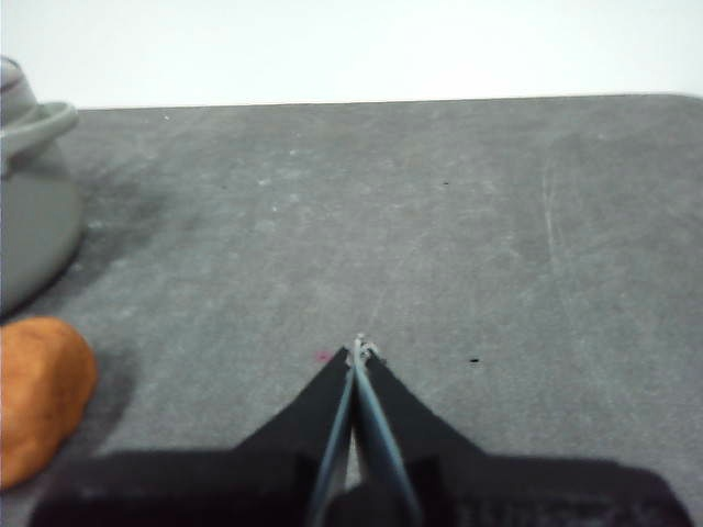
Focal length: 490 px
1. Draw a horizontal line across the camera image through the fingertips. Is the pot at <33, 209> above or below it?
The pot at <33, 209> appears above the fingertips in the camera image.
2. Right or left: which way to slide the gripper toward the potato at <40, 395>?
Hmm, left.
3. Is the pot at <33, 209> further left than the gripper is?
yes
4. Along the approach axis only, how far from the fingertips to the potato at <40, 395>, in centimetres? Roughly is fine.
7 centimeters from the fingertips.
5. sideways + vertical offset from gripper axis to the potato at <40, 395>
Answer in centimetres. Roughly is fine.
The gripper should go 15 centimeters to the left and 7 centimeters down.
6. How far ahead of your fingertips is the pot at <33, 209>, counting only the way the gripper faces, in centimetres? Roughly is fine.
20 centimeters in the pointing direction.
